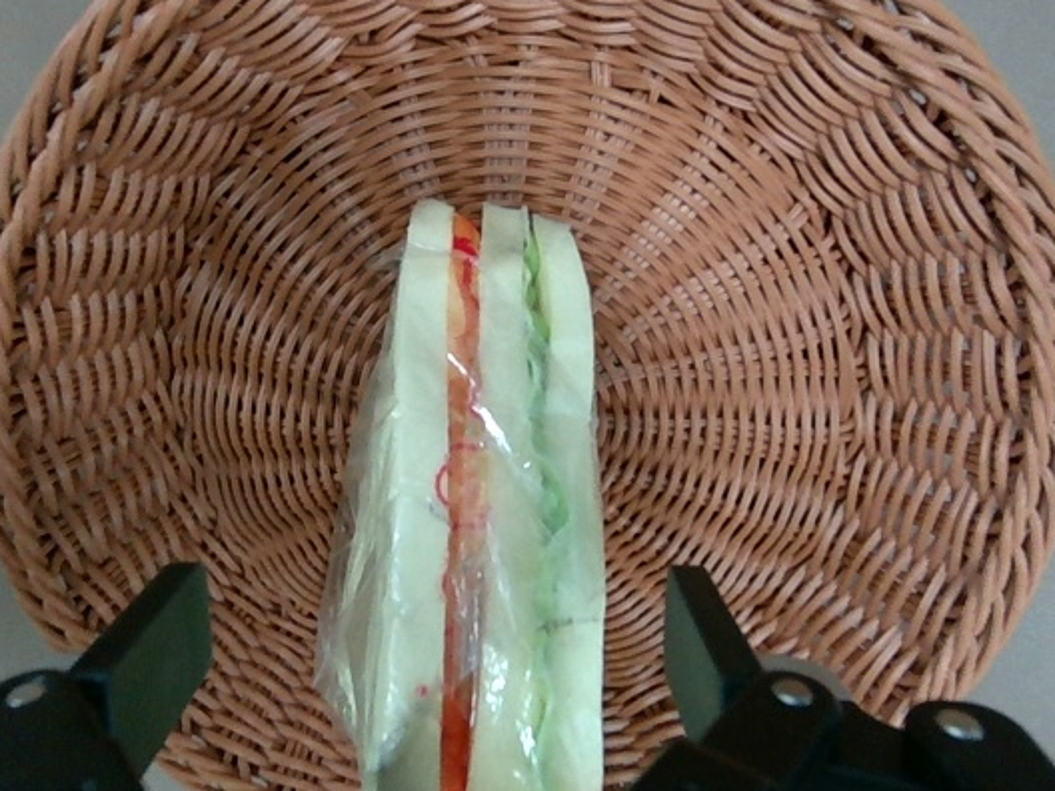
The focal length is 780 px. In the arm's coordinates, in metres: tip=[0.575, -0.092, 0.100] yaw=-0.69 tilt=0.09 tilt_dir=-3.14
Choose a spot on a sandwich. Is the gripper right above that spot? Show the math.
Sandwich: at (478, 538)
Spot straight below the gripper: (443, 576)
Error right in the image ≈ 0.007 m
Error up in the image ≈ 0.009 m
Image right, in the arm's axes = (cos(yaw), sin(yaw)) = (cos(-0.69), sin(-0.69)) = (0.771, -0.637)
Image up, in the arm's axes = (-sin(yaw), cos(yaw)) = (0.637, 0.771)
Move = error right × image right + error up × image up = 0.007 × (0.771, -0.637) + 0.009 × (0.637, 0.771) = (0.011, 0.002) m
Goal = tip + move = (0.575, -0.092) + (0.011, 0.002) = (0.586, -0.090) m
Distance to move = √(0.011² + 0.002²) = 0.011 m
Lined up (within 0.02 m)? 0.011 < 0.02, so yes
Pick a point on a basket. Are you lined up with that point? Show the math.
Basket: at (814, 238)
Spot straight below the gripper: (443, 576)
Error right in the image ≈ 0.100 m
Error up in the image ≈ 0.061 m
Image right, in the arm's axes = (cos(yaw), sin(yaw)) = (cos(-0.69), sin(-0.69)) = (0.771, -0.637)
Image up, in the arm's axes = (-sin(yaw), cos(yaw)) = (0.637, 0.771)
Move = error right × image right + error up × image up = 0.100 × (0.771, -0.637) + 0.061 × (0.637, 0.771) = (0.116, -0.017) m
Goal = tip + move = (0.575, -0.092) + (0.116, -0.017) = (0.691, -0.109) m
Distance to move = √(0.116² + (-0.017)²) = 0.117 m
Lined up (within 0.02 m)? 0.117 ≥ 0.02, so no
